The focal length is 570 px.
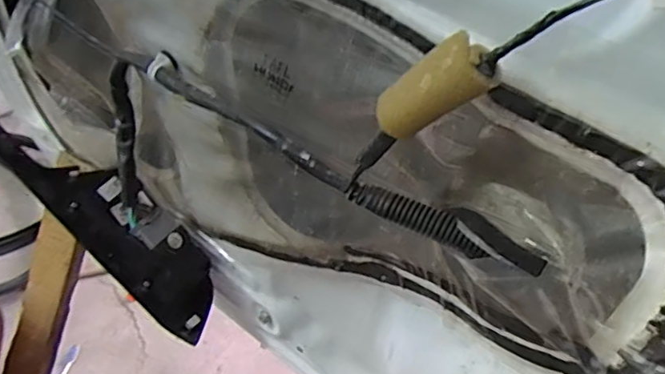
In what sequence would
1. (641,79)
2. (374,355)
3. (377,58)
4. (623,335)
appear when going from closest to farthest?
(641,79), (623,335), (377,58), (374,355)

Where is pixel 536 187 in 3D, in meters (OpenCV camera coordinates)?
(0.101, 0.000, 0.290)

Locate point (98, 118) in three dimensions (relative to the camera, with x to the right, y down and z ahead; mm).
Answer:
(-265, -78, 639)

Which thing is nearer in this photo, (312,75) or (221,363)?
(312,75)

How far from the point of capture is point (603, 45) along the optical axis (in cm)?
21.7

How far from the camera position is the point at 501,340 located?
1.178 ft

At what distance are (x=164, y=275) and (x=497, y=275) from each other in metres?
0.32

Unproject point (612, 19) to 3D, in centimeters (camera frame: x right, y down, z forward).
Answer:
(10.3, -6.2, 21.6)

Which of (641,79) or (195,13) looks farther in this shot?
(195,13)

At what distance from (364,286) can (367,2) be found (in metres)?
0.25

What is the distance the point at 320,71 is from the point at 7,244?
1.13 meters

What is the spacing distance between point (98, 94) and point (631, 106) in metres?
0.51

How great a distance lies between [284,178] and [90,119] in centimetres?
31.0

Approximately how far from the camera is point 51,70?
0.57m

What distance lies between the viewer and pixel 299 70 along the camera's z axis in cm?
35.8

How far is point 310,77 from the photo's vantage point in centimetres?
35.6

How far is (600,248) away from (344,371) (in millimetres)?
354

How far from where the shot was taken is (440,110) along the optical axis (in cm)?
24.3

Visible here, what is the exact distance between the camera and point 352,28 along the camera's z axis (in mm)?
308

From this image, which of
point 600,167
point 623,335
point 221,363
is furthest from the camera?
point 221,363

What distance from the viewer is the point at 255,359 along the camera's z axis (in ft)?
3.39

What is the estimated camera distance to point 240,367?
103.0 cm
